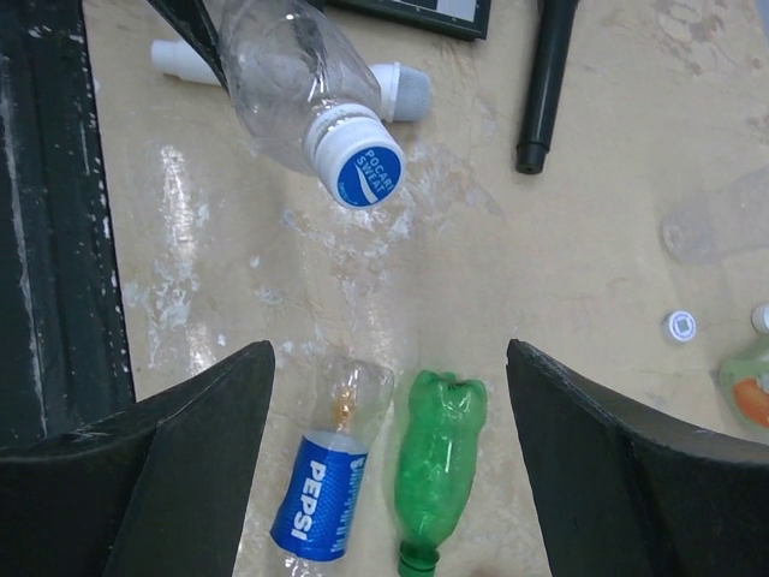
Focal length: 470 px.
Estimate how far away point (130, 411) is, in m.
0.089
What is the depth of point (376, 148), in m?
0.163
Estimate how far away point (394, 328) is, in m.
0.412
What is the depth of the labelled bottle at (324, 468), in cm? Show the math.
Real size ~ 5.0 cm
Edges: (296, 460), (361, 480)
Size in the image = sqrt((361 - 296)**2 + (480 - 460)**2) = 68 px
Distance from the camera = focal length * real size / size in the image = 470 * 5.0 / 68 = 34.6 cm
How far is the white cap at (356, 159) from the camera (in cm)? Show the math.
Real size ~ 3.7 cm
Edges: (322, 113), (385, 197)
Size in the image = sqrt((385 - 322)**2 + (197 - 113)**2) = 105 px
Distance from the camera = focal length * real size / size in the image = 470 * 3.7 / 105 = 16.6 cm
